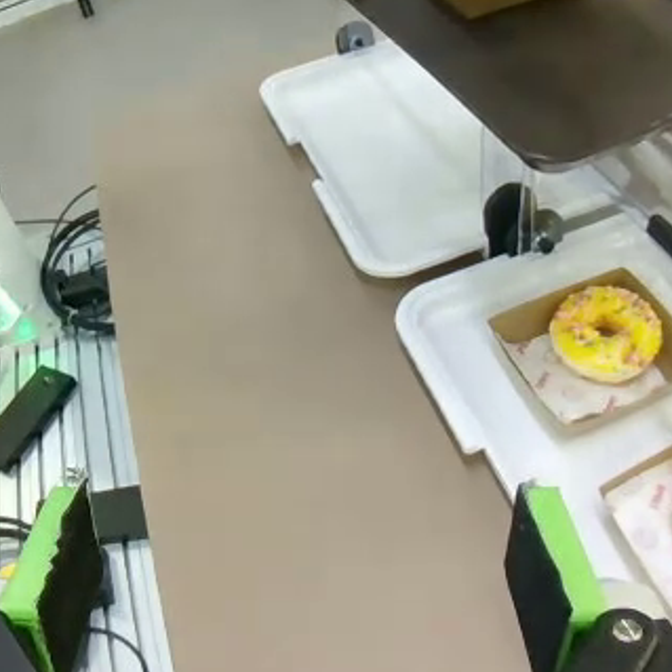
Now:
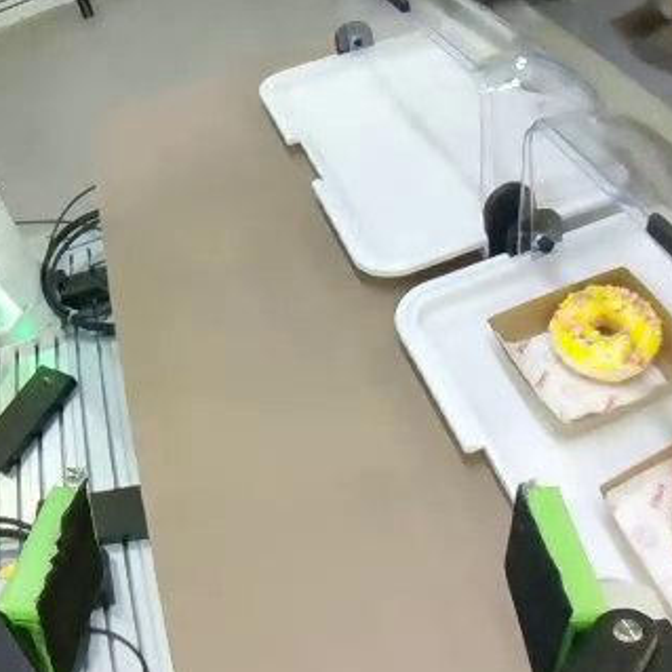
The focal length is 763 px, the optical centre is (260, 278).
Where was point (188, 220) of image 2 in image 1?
[188, 220]
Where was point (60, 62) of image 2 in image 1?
[60, 61]
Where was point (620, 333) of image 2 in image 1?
[620, 334]
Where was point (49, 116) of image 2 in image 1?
[49, 116]
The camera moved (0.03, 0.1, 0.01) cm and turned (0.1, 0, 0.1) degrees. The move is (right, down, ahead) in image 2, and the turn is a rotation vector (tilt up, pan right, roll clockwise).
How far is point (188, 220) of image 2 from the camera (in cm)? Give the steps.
Same point in image 1: (188, 220)
Lens distortion: small
Corrected for the turn = (188, 220) rotated by (-0.1, 0, -0.1) degrees = (188, 221)
Parallax in y = 221 − 220 = 1 px, too small to triangulate
Depth ≈ 88.4 cm
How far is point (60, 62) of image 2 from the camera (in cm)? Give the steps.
Same point in image 1: (60, 61)
Lens distortion: too large to triangulate
Depth ≈ 355.5 cm
